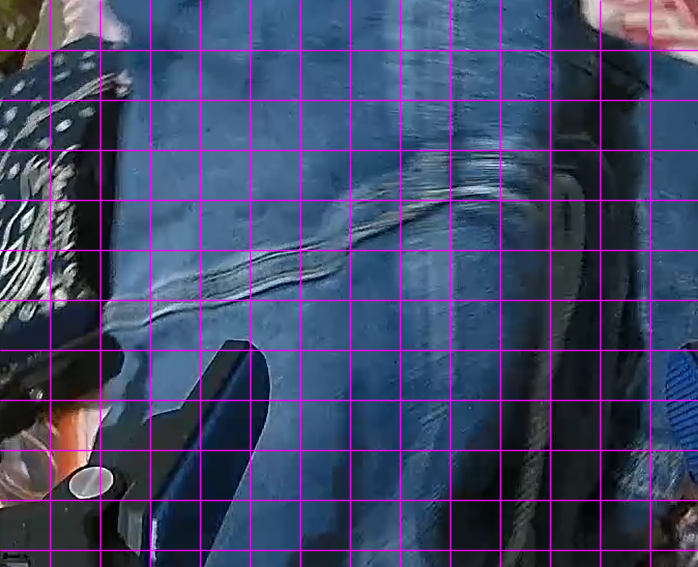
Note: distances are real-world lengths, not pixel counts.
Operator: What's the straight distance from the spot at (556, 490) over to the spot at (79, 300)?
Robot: The estimated distance from the spot at (79, 300) to the spot at (556, 490) is 29.4 cm.
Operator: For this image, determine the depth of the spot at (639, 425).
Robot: The spot at (639, 425) has a depth from the camera of 13.4 cm.
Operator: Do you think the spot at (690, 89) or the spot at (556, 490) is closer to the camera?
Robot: In the comparison between the spot at (690, 89) and the spot at (556, 490), the closer to the camera is the spot at (556, 490).
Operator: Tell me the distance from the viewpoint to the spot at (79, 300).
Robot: The spot at (79, 300) lies at roughly 34.1 cm from the camera.
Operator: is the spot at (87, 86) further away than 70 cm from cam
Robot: no
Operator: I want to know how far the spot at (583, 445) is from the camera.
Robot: From the viewpoint of this photo, the spot at (583, 445) is 12.7 cm away.
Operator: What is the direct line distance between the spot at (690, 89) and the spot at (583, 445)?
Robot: As the crow flies, the spot at (690, 89) to the spot at (583, 445) is 9.9 cm.
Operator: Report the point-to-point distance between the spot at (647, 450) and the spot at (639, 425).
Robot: The straight-line distance between the spot at (647, 450) and the spot at (639, 425) is 0.6 cm.
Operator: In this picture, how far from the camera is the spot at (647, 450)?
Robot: The camera sees the spot at (647, 450) at a depth of 13.1 cm.
